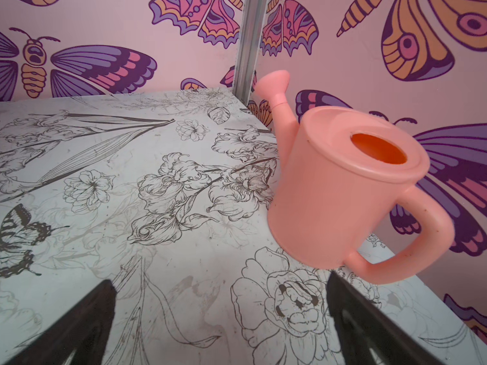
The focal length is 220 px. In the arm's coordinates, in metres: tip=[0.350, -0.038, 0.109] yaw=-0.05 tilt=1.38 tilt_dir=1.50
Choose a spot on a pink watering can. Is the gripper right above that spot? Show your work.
Pink watering can: pixel (354, 164)
Going straight down, the gripper lands at: (210, 363)
Gap right in the image: about 0.086 m
Gap up in the image: about 0.072 m
Image right, in the arm's axes = (cos(yaw), sin(yaw)) = (cos(-0.05), sin(-0.05)) = (0.999, -0.050)
Image up, in the arm's axes = (-sin(yaw), cos(yaw)) = (0.050, 0.999)
Move = gap right * image right + gap up * image up = 0.086 * (0.999, -0.050) + 0.072 * (0.050, 0.999) = (0.090, 0.068) m
New position = tip + move = (0.350, -0.038) + (0.090, 0.068) = (0.440, 0.030) m
Length of the move = sqrt(0.090^2 + 0.068^2) = 0.113 m
Lined up (within 0.02 m)? 0.113 >= 0.02, so no
